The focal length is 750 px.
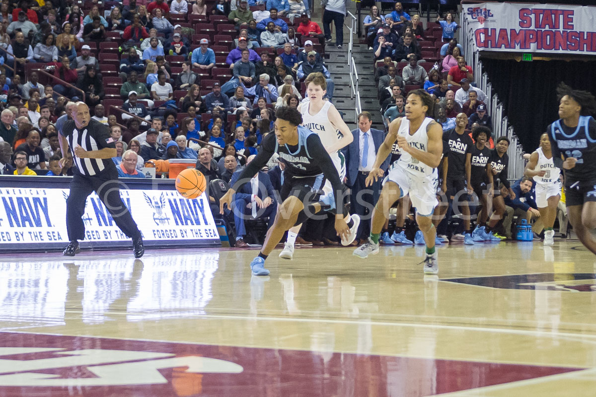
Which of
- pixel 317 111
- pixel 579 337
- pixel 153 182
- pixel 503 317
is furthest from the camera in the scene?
pixel 153 182

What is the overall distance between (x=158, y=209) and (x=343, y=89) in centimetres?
927

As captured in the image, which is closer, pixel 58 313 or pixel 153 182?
pixel 58 313

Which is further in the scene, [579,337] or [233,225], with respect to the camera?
[233,225]

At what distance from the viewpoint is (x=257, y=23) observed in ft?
63.1

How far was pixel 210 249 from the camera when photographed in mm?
11023

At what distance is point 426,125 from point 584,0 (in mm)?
17223

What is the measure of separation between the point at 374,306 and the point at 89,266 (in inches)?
160

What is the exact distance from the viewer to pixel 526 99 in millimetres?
21391

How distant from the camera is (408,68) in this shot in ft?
60.2

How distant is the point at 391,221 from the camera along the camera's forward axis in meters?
13.6

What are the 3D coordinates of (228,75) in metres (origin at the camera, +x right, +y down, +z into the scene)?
(-1.62, -2.89, 17.55)

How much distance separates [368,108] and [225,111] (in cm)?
441

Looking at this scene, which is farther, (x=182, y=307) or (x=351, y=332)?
(x=182, y=307)

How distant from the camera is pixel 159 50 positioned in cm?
1738

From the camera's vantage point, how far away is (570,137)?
6.96 m

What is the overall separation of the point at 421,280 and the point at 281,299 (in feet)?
5.96

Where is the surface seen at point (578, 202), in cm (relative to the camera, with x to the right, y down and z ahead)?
(263, 4, 700)

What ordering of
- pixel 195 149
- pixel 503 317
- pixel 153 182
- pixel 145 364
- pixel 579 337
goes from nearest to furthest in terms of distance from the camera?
1. pixel 145 364
2. pixel 579 337
3. pixel 503 317
4. pixel 153 182
5. pixel 195 149

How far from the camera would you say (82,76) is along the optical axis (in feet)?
53.3

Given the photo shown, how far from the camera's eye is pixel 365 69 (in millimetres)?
20031

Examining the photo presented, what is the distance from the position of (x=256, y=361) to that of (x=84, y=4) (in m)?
17.4

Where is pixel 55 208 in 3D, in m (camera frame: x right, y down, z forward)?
(-3.22, 0.14, 9.95)
